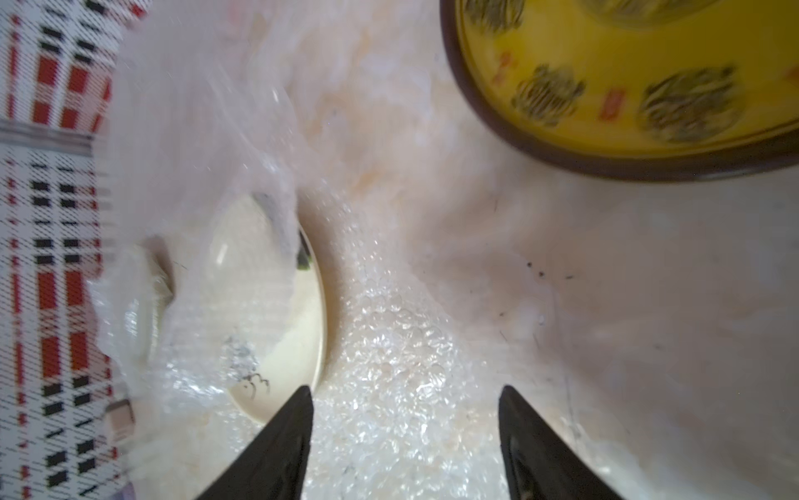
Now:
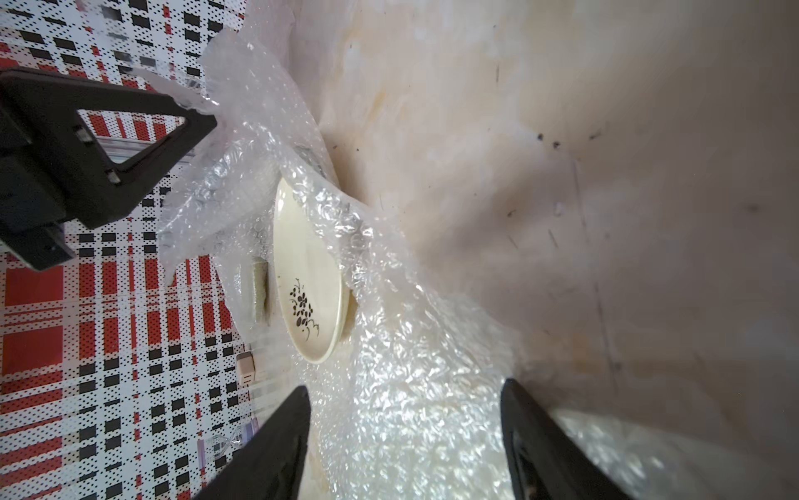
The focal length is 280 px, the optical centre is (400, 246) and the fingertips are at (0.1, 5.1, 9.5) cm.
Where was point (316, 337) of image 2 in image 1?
[266, 394]
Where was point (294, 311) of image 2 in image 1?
[231, 364]
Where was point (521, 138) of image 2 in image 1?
[513, 260]
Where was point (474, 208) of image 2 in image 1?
[470, 302]
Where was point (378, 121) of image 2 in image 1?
[366, 196]
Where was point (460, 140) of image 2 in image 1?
[458, 243]
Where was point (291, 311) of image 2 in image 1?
[225, 362]
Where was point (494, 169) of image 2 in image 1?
[489, 276]
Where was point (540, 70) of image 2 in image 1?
[532, 216]
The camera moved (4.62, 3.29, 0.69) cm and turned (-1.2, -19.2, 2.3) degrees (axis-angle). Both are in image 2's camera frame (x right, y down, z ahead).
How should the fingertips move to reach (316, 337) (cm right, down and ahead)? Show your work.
Match in image 1: (266, 394)
Lens distortion: small
With the camera's turn undone = (266, 394) rotated by (1.2, 19.2, -2.3) degrees = (375, 377)
Shift in x = 375 - 316 = 59 px
Pixels from centre = 375 - 400 = -25 px
Depth = (focal length * move right - pixels from centre * move ahead) / shift = (280 * 4.62 - (-25) * 0.69) / 59 = (1293.6 - (-17.25)) / 59 = 1310.85 / 59 = 22.2 cm
Right of the camera ~ -6.6 cm
Down from the camera ~ 6.7 cm
Offset = (right, down, depth) - fingertips = (-6.6, 6.7, 22.2) - (0.1, 5.1, 9.5) = (-6.7, 1.6, 12.7) cm
Would closing now pinch that exact spot? no
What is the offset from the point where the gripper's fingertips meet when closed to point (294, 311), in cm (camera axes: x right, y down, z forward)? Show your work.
Match in image 1: (231, 364)
Lens distortion: small
With the camera's turn undone = (231, 364) rotated by (1.2, 19.2, -2.3) degrees = (346, 347)
Shift in x = 346 - 294 = 52 px
Pixels from centre = 346 - 400 = -54 px
Depth = (focal length * move right - pixels from centre * move ahead) / shift = (280 * 4.62 - (-54) * 0.69) / 52 = (1293.6 - (-37.26)) / 52 = 1330.86 / 52 = 25.6 cm
Right of the camera ~ -9.7 cm
Down from the camera ~ 5.6 cm
Offset = (right, down, depth) - fingertips = (-9.7, 5.6, 25.6) - (0.1, 5.1, 9.5) = (-9.8, 0.5, 16.1) cm
Would closing now pinch that exact spot? no
